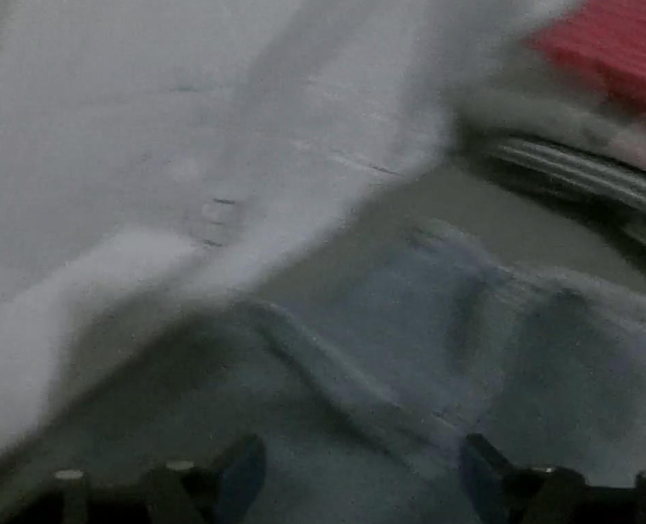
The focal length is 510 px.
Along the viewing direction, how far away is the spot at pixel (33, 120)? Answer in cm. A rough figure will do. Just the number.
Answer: 19
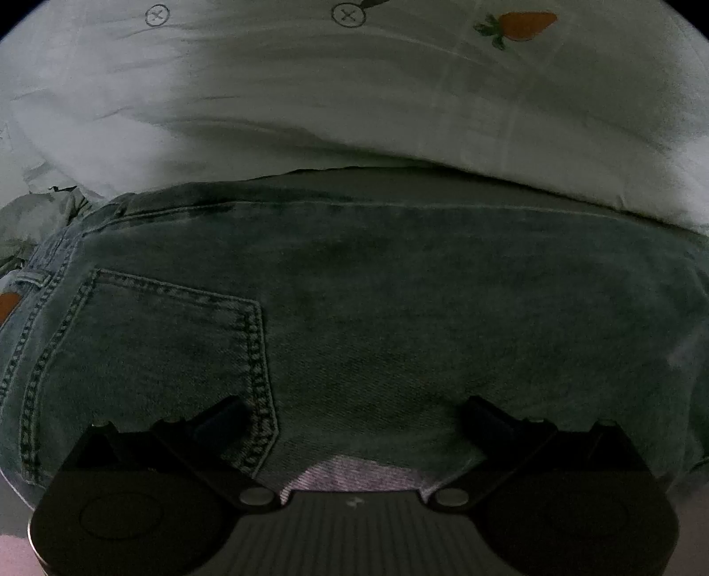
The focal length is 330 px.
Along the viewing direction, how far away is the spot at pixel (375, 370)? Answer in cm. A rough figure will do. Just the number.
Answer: 14
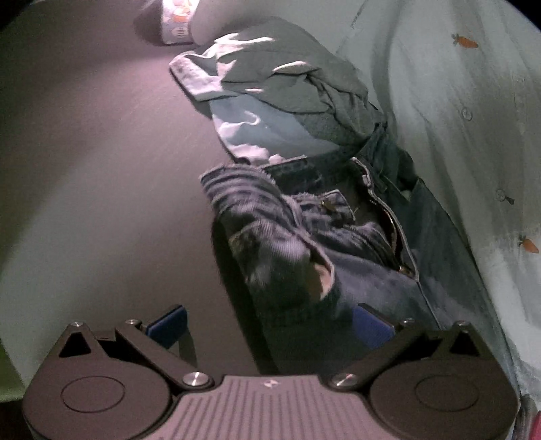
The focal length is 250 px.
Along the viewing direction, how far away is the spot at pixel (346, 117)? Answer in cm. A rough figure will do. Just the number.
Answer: 27
